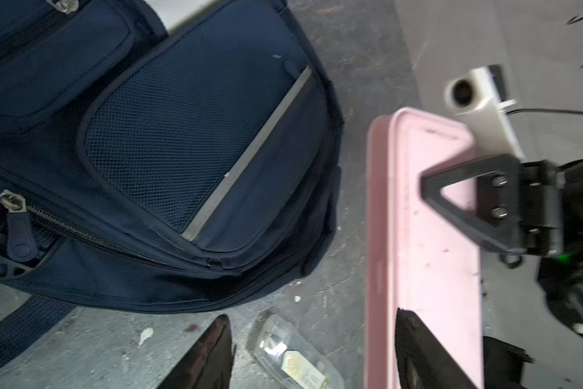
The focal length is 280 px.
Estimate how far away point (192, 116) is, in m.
0.233
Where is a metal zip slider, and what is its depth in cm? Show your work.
Pixel: (21, 245)
Endpoints: (10, 191), (24, 261)
Apparent size = √((24 - 10)² + (261 - 191)²) = 71 px
Actual size ≈ 4.2 cm
Depth = focal length · actual size / apparent size = 280 · 4.2 / 71 = 16.6 cm
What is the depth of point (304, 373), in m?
0.326
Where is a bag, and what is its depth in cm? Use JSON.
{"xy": [130, 120], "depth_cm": 19.9}
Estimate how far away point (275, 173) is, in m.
0.271
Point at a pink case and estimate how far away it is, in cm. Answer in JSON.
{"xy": [424, 278], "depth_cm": 17.3}
